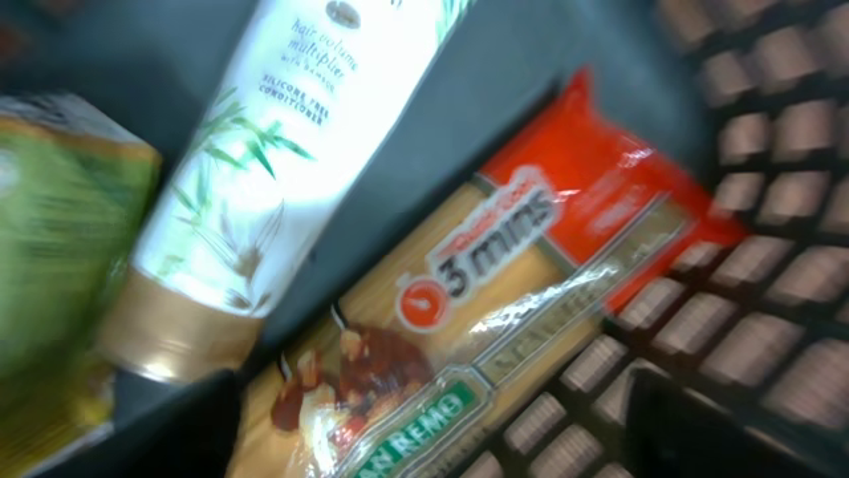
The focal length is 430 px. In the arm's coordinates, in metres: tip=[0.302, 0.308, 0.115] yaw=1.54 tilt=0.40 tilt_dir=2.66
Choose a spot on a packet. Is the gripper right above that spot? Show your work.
Packet: pixel (438, 344)
Going straight down, the gripper lands at: (392, 315)
Gap right in the picture ≈ 0.016 m
Gap up in the picture ≈ -0.011 m
Picture right, in the arm's axes = (cos(yaw), sin(yaw)) = (cos(1.54), sin(1.54)) = (0.031, 1.000)
Picture up, in the arm's axes = (-sin(yaw), cos(yaw)) = (-1.000, 0.031)
Move = gap right * picture right + gap up * picture up = 0.016 * (0.031, 1.000) + (-0.011) * (-1.000, 0.031) = (0.011, 0.016) m
Target = tip + move = (0.302, 0.308) + (0.011, 0.016) = (0.313, 0.324) m
Length of the move = sqrt(0.011^2 + 0.016^2) = 0.019 m
Lined up (within 0.02 m)? 0.019 < 0.02, so yes
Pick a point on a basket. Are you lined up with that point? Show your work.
Basket: pixel (735, 325)
Going straight down, the gripper lands at: (392, 315)
Gap right in the picture ≈ 0.116 m
Gap up in the picture ≈ 0.000 m
Picture right, in the arm's axes = (cos(yaw), sin(yaw)) = (cos(1.54), sin(1.54)) = (0.031, 1.000)
Picture up, in the arm's axes = (-sin(yaw), cos(yaw)) = (-1.000, 0.031)
Move = gap right * picture right + gap up * picture up = 0.116 * (0.031, 1.000) + 0.000 * (-1.000, 0.031) = (0.004, 0.116) m
Target = tip + move = (0.302, 0.308) + (0.004, 0.116) = (0.306, 0.424) m
Length of the move = sqrt(0.004^2 + 0.116^2) = 0.116 m
Lined up (within 0.02 m)? 0.116 >= 0.02, so no
